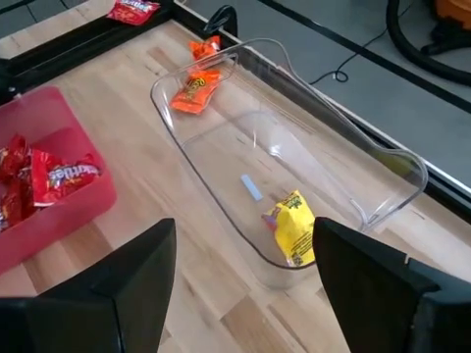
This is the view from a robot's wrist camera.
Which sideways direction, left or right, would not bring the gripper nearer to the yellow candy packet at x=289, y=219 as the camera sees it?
left

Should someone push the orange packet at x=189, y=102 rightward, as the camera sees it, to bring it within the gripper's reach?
yes

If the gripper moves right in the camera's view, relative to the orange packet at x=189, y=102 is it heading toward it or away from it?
away from it

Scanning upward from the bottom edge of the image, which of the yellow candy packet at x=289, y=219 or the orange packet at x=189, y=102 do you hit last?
the orange packet

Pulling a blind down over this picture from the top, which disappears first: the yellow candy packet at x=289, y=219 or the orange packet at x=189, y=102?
the orange packet

